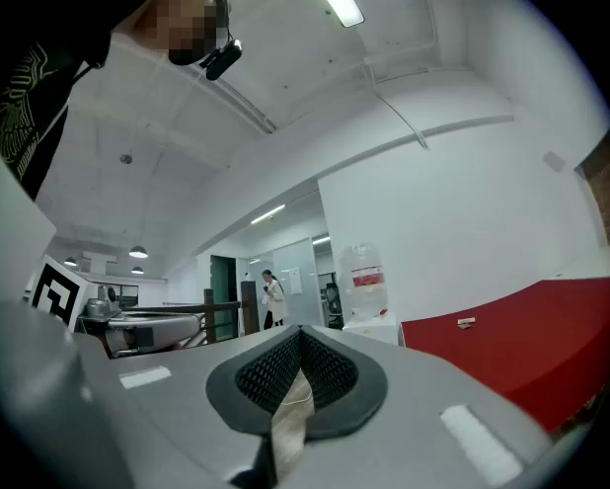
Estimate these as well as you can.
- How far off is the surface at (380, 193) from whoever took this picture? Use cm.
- ~107.2 centimeters.
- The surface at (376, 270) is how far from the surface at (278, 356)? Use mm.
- ~835 millimeters.
